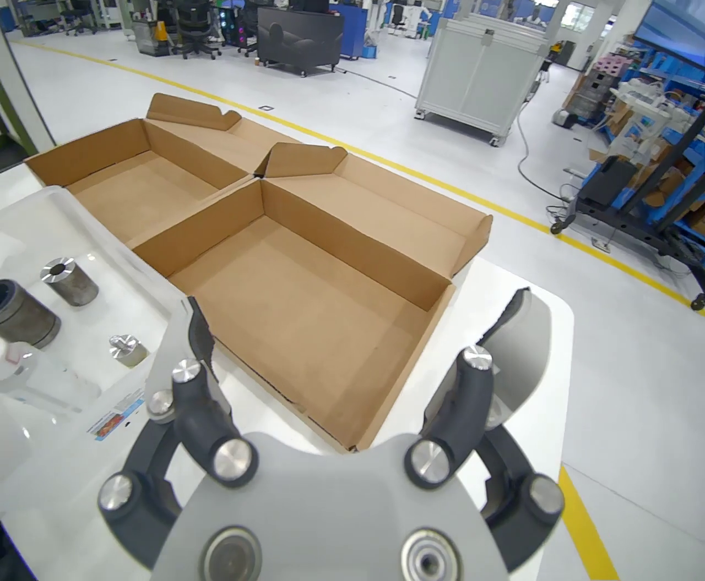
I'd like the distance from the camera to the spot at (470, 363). In this image, the depth of the spot at (470, 363) is roughly 8.1 cm.
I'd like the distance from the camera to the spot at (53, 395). In this image, the depth of the spot at (53, 395) is roughly 25.5 cm.
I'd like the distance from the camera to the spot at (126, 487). In this image, the depth of the spot at (126, 487) is roughly 6.3 cm.
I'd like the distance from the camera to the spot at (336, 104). In this image, the depth of the spot at (336, 104) is roughly 281.1 cm.
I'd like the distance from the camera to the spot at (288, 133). In this image, the depth of the spot at (288, 133) is roughly 212.7 cm.
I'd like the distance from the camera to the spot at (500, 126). In this image, the depth of the spot at (500, 126) is roughly 240.0 cm.
